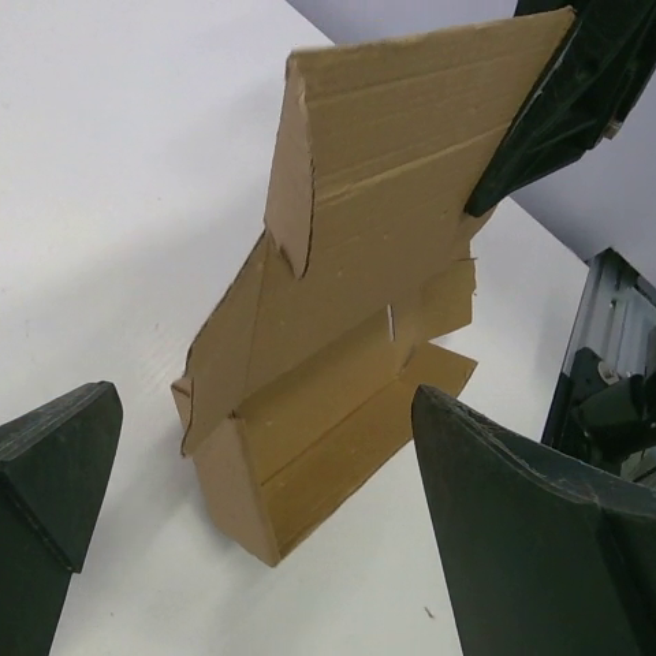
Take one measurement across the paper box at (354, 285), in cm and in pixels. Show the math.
Physical span ≈ 24.0 cm
Edge pixels: (259, 557), (445, 30)
Apparent span = sqrt((445 - 259)^2 + (557 - 30)^2) = 559 px
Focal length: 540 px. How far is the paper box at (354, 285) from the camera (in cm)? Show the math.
Distance = focal length * physical span / apparent span = 540 * 24.0 / 559 = 23.2 cm
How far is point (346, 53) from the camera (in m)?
0.140
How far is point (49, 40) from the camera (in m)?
0.456
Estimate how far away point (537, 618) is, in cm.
7.5
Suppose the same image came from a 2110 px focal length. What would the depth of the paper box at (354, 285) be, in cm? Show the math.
Distance = focal length * physical span / apparent span = 2110 * 24.0 / 559 = 90.6 cm
